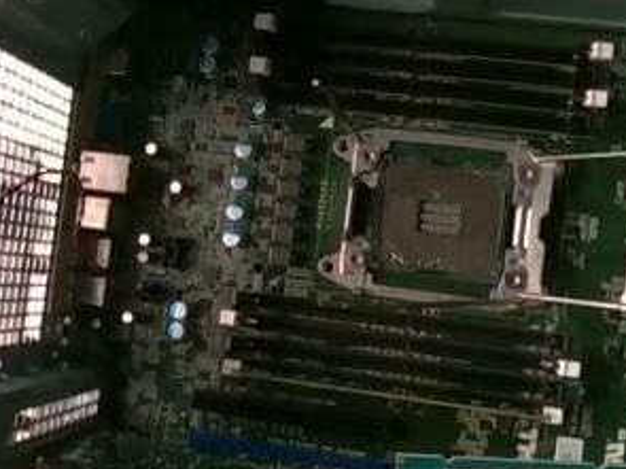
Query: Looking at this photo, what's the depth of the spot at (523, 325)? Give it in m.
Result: Estimated at 0.365 m.
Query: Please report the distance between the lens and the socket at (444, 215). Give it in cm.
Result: Its depth is about 37.2 cm.
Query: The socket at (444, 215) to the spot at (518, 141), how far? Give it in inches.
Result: About 1.8 in apart.
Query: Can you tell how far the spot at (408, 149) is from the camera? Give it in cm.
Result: Estimated at 37.7 cm.
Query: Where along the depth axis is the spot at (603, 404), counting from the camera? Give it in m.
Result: It's 0.357 m away.
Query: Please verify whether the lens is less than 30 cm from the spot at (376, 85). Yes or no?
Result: No
